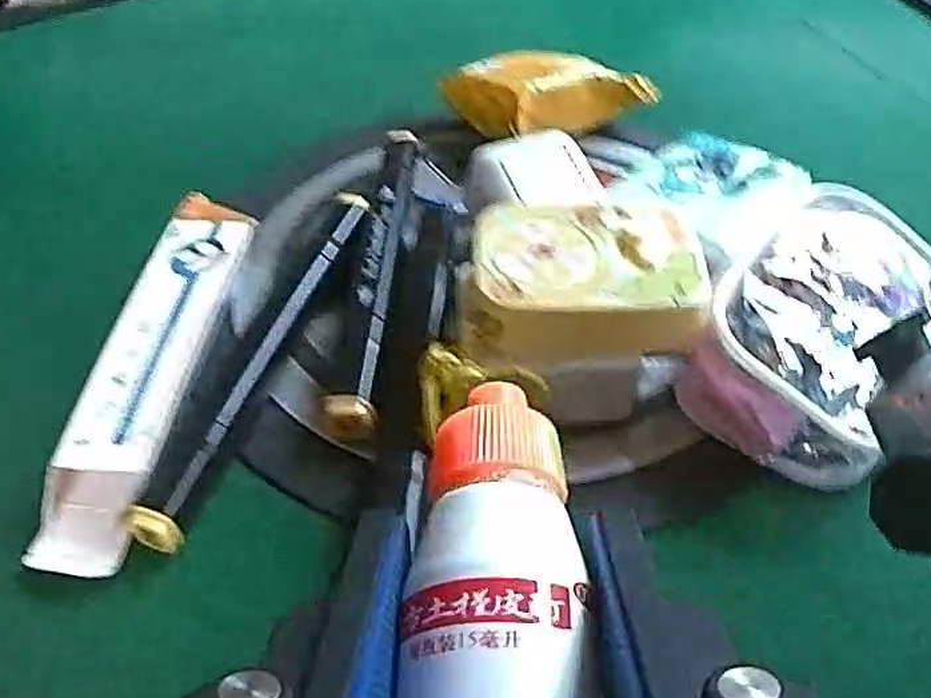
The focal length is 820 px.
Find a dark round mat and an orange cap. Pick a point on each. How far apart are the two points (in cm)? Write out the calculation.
Dark round mat: pixel (302, 449), depth ≈ 22.1 cm
Orange cap: pixel (499, 447), depth ≈ 11.2 cm
Offset across the image ≈ 5.7 cm
Depth offset = 22.1 − 11.2 = 10.9 cm
Straight-line distance = √(offset across the image² + depth offset²) = √(5.7² + 10.9²) = 12.3 cm
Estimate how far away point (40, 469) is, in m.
0.213
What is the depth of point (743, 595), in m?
0.187
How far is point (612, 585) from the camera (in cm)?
9.6
